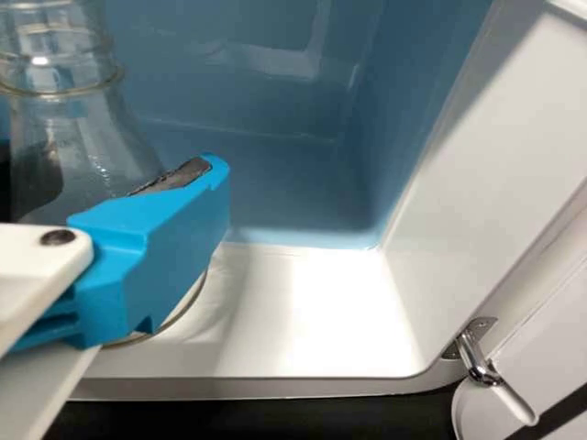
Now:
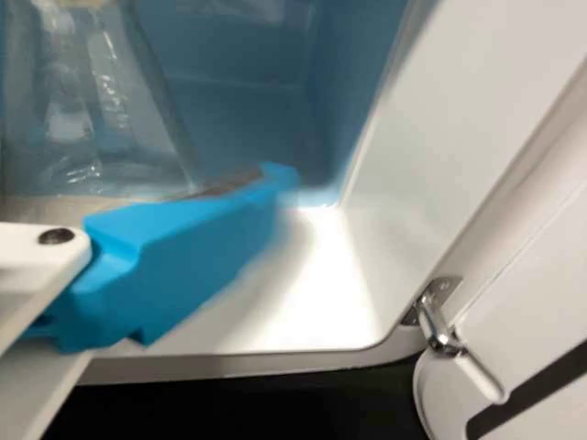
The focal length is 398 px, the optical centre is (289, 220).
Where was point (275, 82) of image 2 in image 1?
[317, 134]
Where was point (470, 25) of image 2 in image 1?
[503, 118]
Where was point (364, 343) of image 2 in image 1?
[406, 372]
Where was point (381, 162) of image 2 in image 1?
[422, 215]
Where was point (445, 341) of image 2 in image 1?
[483, 371]
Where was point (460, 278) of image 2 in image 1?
[496, 319]
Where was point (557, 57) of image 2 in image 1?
[575, 158]
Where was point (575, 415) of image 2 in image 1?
out of view
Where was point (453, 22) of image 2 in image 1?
[489, 113]
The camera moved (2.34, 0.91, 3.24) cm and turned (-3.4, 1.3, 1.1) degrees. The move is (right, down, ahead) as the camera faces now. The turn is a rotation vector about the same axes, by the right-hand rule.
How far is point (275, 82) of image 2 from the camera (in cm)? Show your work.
Match in image 1: (317, 134)
Lens distortion: small
Without the rotation = (317, 134) rotated by (3.4, -1.3, -1.1) degrees = (306, 109)
Shift in x = 306 − 275 = 31 px
Pixels from centre = 306 − 289 = 17 px
Depth = (focal length × move right − pixels from centre × move ahead) ÷ shift = (398 × 2.34 − 17 × 3.24) ÷ 31 = (931.32 − 55.08) ÷ 31 = 876.24 ÷ 31 = 28.3 cm
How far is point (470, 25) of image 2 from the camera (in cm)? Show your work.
Match in image 1: (503, 118)
Lens distortion: small
Without the rotation = (503, 118) rotated by (3.4, -1.3, -1.1) degrees = (493, 90)
Shift in y = 90 − 25 = 65 px
Pixels from centre = 90 − 220 = -130 px
Depth = (focal length × move down − pixels from centre × move ahead) ÷ shift = (398 × 0.91 − (-130) × 3.24) ÷ 65 = (362.18 − (-421.2)) ÷ 65 = 783.38 ÷ 65 = 12.1 cm
